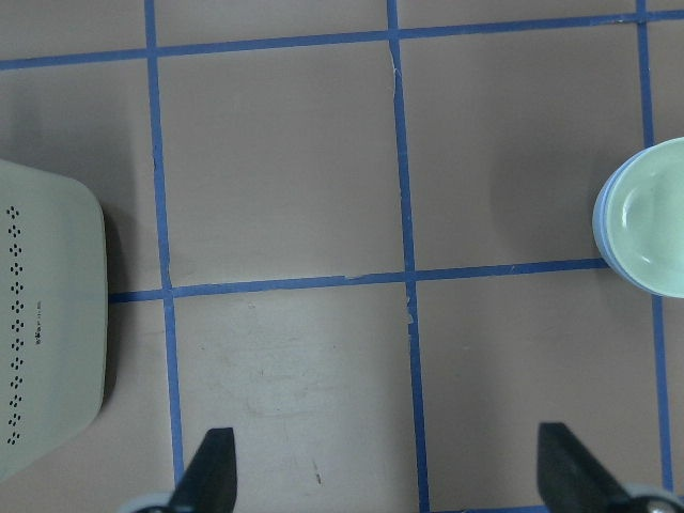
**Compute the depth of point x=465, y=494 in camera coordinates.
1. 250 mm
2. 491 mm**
2

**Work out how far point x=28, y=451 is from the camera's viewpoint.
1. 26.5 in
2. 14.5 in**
2

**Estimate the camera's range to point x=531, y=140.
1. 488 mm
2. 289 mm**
1

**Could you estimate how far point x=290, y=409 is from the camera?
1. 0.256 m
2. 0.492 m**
2

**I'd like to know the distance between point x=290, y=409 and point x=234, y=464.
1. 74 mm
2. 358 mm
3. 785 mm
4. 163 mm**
2

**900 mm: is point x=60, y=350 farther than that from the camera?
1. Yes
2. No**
2

